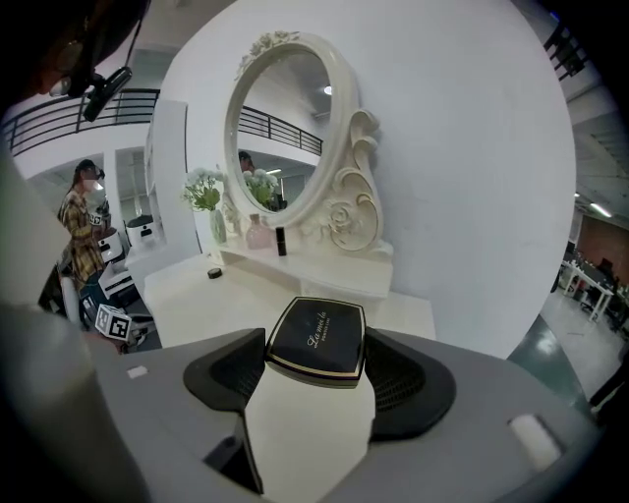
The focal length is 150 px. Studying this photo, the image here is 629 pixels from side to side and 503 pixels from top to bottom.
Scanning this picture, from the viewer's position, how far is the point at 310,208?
1.230 feet

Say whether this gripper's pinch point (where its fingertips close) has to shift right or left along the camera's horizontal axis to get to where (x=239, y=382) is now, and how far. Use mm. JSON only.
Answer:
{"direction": "left", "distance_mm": 38}

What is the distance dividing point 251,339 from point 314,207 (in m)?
0.340

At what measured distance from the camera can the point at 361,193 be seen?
1.005 feet

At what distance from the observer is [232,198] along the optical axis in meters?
0.534

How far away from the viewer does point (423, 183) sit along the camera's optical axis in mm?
263

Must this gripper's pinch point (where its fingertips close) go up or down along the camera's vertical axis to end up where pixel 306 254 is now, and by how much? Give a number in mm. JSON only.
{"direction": "up", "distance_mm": 56}

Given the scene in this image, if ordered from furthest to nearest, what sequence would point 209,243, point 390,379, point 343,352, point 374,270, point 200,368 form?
1. point 209,243
2. point 374,270
3. point 343,352
4. point 390,379
5. point 200,368

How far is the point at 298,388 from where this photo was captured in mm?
178

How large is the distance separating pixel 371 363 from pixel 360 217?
295mm

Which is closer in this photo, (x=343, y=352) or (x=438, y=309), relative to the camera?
(x=343, y=352)

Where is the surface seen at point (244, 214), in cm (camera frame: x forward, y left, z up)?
(52.9, 26.5, 15.7)

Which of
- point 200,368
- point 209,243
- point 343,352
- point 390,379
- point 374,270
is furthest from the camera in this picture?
point 209,243

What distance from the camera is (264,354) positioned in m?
0.095

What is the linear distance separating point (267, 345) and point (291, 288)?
313mm

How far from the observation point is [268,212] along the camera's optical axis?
1.613 feet

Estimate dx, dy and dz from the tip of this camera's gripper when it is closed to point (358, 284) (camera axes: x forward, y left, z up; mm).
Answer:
(151, -85, 3)

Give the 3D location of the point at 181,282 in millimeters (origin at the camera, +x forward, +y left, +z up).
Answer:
(446, 493, -98)

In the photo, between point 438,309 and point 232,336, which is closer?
point 232,336

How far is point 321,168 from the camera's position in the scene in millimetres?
322

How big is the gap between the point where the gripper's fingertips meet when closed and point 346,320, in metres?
0.032

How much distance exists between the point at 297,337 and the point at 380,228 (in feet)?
0.953

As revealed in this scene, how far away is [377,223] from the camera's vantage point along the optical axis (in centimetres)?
30.5

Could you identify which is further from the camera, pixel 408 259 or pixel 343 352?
pixel 408 259

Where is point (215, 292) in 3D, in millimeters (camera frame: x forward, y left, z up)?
(397, 294, -109)

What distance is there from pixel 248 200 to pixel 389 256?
508 mm

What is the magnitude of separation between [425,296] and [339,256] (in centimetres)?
25.6
